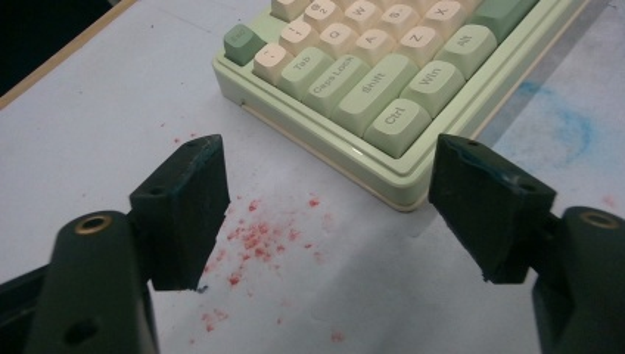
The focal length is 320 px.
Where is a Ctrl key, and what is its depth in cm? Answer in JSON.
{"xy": [397, 120], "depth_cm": 12.4}
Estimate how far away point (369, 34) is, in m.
0.15
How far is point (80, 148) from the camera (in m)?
0.24
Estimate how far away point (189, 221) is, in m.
0.08
